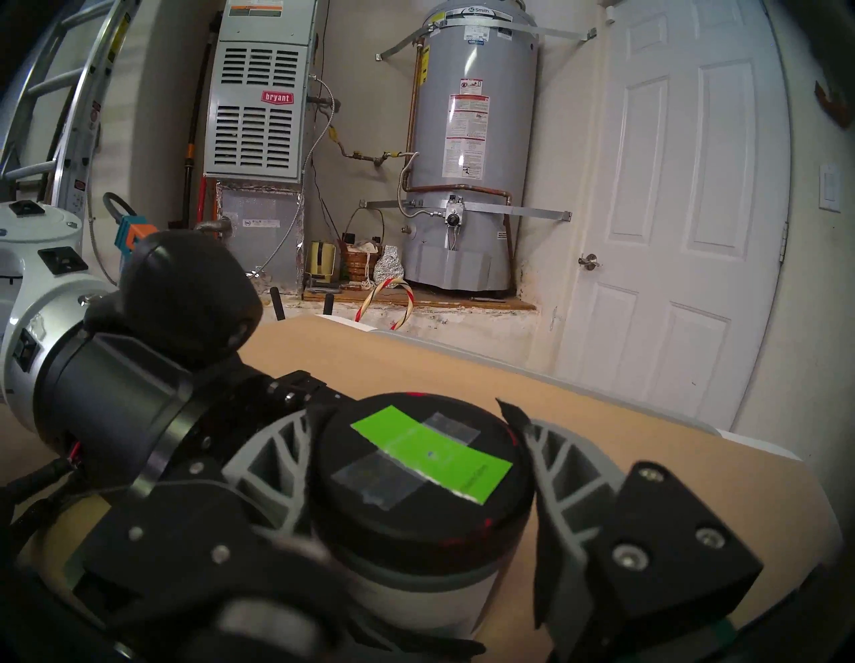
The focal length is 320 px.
Nudge the white label at x=247, y=222 a little leftward in the picture: are the bright green rectangle at x=470, y=473 and the white label at x=247, y=222 then closer together or further apart?
further apart

Advising a photographer using on-camera flash on two matching objects: which risks being overexposed, the white label at x=247, y=222 or the black lid at x=435, y=532?
the black lid

Would pulling the white label at x=247, y=222 toward the bright green rectangle at x=470, y=473 mean dragging it to the right in the image?
yes

A robot ignoring depth compares the image sizes of the bright green rectangle at x=470, y=473 and the white label at x=247, y=222. Would it overestimate or underestimate the true size of the white label at x=247, y=222 relative to the bright green rectangle at x=470, y=473?
underestimate

